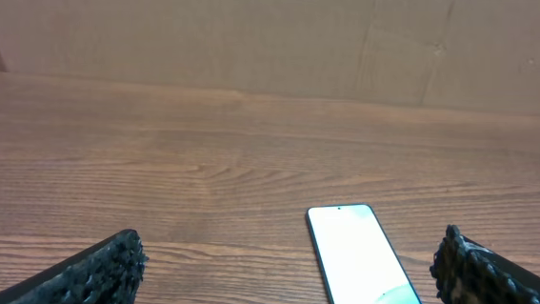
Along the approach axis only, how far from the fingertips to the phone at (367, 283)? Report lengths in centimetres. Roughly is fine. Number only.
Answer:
11
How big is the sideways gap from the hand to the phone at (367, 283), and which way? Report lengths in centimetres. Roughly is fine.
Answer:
right 6
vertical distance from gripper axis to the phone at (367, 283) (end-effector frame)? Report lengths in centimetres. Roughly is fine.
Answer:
down 16
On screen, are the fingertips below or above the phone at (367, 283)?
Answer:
above
